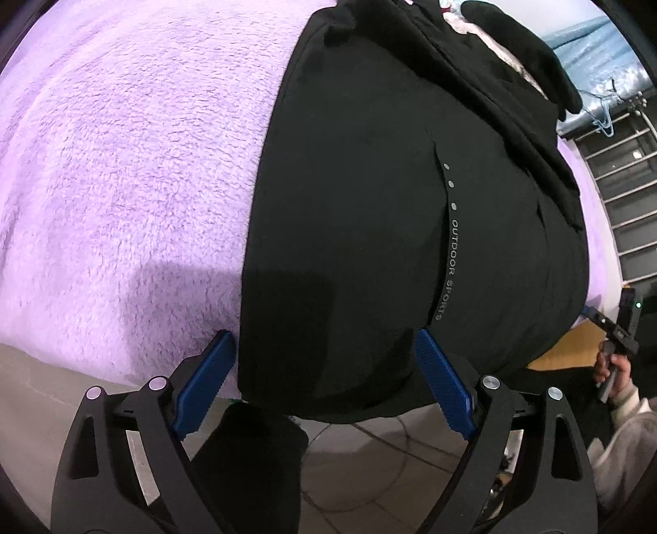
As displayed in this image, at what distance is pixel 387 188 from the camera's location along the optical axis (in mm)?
120

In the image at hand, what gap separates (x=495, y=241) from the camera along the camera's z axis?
150 millimetres

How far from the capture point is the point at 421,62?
15.1 cm

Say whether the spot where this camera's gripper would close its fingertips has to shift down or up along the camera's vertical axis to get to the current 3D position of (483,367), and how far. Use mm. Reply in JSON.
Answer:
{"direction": "down", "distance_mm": 46}

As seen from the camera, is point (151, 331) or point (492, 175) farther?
point (492, 175)

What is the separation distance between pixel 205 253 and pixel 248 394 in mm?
65

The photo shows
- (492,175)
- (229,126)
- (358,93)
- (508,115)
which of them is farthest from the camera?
(508,115)

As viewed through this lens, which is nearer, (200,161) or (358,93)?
(200,161)

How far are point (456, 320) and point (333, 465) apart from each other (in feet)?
1.91

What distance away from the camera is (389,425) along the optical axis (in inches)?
22.67

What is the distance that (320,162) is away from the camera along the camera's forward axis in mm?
109

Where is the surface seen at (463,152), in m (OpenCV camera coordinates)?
(0.101, -0.084, 0.149)

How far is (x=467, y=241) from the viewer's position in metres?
0.14

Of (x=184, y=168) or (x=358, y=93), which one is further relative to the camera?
(x=358, y=93)

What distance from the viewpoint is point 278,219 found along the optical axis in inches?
4.03

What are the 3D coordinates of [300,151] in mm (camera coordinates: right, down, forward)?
(-11, -53, 107)

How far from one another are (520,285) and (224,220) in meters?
0.23

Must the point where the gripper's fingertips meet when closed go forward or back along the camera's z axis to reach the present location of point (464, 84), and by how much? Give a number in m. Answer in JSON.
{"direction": "forward", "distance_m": 0.027}

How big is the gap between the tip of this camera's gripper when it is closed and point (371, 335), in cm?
2.7

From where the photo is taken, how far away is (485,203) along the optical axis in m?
0.15

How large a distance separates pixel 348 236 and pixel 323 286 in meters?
0.03

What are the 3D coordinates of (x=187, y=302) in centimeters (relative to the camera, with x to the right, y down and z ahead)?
(-5.4, 1.4, 9.0)

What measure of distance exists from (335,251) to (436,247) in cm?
5.9

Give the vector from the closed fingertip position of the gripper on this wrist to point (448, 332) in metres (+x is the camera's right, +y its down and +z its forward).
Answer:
(0.076, 0.004, 0.006)

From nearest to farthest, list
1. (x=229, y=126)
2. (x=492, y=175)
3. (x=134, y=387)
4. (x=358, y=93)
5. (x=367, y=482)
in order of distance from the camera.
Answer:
(x=134, y=387), (x=229, y=126), (x=358, y=93), (x=492, y=175), (x=367, y=482)

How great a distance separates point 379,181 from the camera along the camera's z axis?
0.389 feet

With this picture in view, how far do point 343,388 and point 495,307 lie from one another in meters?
0.13
